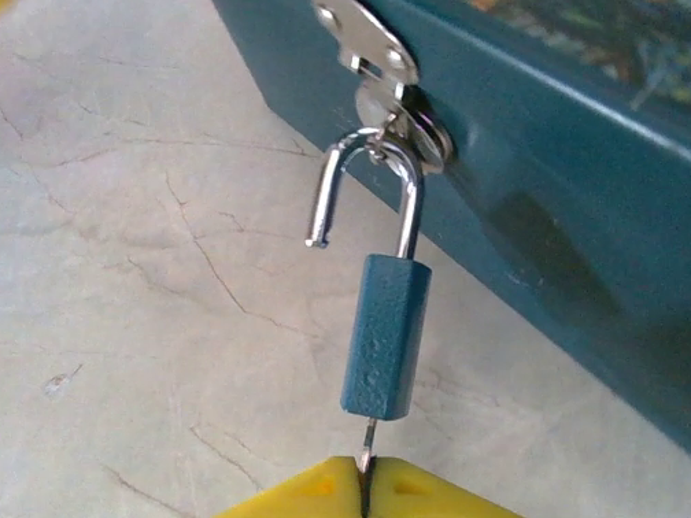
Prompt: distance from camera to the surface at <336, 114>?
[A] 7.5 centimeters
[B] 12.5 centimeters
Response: [B]

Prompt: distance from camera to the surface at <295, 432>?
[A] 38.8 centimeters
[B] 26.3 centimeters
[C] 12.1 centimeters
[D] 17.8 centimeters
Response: [C]

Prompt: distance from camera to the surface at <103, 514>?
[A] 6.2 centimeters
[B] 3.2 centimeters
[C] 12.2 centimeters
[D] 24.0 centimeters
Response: [C]

